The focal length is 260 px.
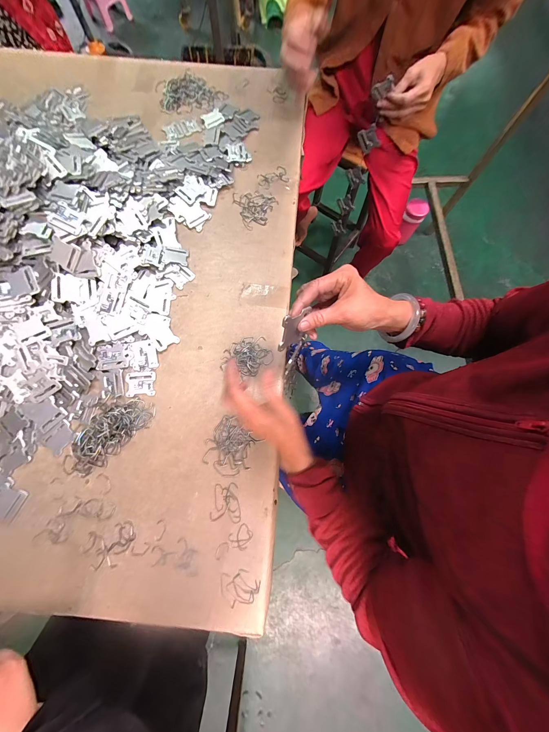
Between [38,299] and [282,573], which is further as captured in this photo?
[282,573]

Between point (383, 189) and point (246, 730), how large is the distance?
190.0 centimetres

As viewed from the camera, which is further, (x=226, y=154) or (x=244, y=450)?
(x=226, y=154)

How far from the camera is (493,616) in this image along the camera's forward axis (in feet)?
0.49

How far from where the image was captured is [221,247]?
1.774 ft

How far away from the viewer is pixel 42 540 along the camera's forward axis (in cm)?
40.6

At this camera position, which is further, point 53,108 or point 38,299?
point 53,108

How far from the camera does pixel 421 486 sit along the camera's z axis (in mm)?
261

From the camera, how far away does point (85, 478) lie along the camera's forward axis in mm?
429

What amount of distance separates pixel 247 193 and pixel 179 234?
0.18 metres

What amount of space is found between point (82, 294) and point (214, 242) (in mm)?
269

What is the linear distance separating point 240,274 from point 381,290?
115.5cm

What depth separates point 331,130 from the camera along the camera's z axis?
74.7 centimetres

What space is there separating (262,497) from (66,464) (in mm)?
331

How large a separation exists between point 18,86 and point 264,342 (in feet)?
3.12

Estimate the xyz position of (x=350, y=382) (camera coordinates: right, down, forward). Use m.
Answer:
(0.168, 0.038, 0.572)

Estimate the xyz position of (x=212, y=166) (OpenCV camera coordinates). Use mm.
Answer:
(-136, -436, 562)

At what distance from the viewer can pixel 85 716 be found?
26.3cm

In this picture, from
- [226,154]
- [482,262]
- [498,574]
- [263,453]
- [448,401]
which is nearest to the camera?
[498,574]

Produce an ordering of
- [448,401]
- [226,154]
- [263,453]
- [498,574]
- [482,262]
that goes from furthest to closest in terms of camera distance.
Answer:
[482,262]
[226,154]
[263,453]
[448,401]
[498,574]

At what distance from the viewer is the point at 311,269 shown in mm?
1334

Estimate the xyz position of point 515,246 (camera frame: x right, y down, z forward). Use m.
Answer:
(1.377, -0.684, 1.470)

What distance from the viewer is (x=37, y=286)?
0.43 metres
